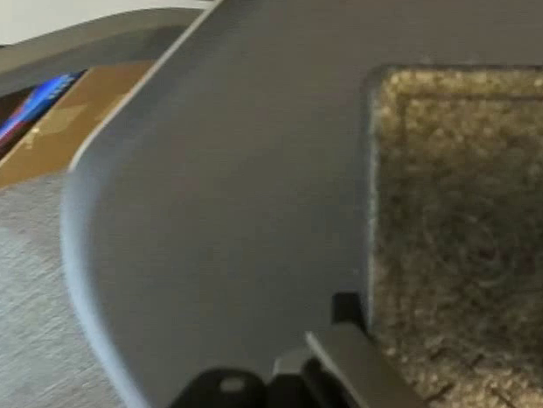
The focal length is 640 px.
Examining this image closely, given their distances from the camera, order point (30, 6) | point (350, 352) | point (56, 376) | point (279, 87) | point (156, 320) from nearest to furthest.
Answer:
point (350, 352)
point (279, 87)
point (156, 320)
point (30, 6)
point (56, 376)

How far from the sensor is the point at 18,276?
1.543 metres

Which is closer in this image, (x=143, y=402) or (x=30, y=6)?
(x=143, y=402)

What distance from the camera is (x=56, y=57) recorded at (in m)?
0.366

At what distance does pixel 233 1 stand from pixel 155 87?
7.1 centimetres

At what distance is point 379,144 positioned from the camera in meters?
0.129

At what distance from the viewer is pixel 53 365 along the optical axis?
1566mm

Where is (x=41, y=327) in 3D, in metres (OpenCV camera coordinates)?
(-0.532, 0.292, 1.555)

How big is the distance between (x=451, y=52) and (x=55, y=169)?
4.020 ft

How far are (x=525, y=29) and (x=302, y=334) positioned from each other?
0.215m

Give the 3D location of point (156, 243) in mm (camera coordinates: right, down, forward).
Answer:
(-72, 26, 416)

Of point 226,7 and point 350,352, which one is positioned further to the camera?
point 226,7

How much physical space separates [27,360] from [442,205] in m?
1.627

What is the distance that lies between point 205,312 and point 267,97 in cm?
14.3

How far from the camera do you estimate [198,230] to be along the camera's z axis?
403mm

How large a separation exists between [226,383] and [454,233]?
56mm

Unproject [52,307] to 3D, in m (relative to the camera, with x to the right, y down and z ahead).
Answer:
(-0.500, 0.241, 1.530)

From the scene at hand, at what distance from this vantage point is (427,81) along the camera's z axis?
0.127 meters

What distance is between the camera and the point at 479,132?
12.7cm

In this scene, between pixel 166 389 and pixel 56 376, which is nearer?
pixel 166 389

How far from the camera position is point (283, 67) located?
36.3cm

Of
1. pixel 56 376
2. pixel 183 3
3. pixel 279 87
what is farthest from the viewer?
pixel 56 376

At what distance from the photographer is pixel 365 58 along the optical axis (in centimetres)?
34.7
